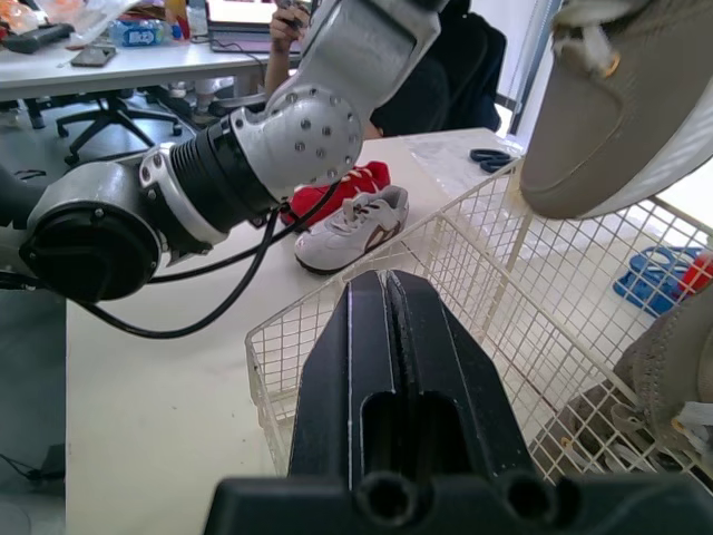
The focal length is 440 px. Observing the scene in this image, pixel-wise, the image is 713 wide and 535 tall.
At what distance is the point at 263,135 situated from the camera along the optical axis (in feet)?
0.771

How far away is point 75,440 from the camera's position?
1.101 ft

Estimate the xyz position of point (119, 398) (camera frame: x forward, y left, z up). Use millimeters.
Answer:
(365, 198, -109)

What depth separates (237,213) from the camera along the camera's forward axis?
0.831ft

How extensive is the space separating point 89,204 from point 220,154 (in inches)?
2.78

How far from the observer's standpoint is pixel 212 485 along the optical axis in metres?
0.317

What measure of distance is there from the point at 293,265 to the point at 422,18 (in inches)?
13.52

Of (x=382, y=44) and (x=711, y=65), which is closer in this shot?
(x=711, y=65)

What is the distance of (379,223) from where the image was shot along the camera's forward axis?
1.714 feet

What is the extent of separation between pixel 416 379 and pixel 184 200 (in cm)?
21.2

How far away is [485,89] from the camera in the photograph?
43.25 inches

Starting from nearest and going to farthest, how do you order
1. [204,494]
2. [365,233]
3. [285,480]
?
[285,480] < [204,494] < [365,233]

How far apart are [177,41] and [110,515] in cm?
139.5

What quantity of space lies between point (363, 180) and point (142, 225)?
37.4cm

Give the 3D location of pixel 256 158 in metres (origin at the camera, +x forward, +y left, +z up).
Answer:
(0.237, 0.054, 0.060)

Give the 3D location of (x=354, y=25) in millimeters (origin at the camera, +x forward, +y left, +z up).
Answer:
(215, 0, 121)

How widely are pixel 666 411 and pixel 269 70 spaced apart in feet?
3.887

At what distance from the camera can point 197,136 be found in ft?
0.817

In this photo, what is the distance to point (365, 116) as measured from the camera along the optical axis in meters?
0.243

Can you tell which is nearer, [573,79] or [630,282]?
[573,79]

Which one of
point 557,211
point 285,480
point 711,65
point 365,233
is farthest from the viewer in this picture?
point 365,233

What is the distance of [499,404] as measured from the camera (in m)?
0.064

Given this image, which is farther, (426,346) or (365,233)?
(365,233)
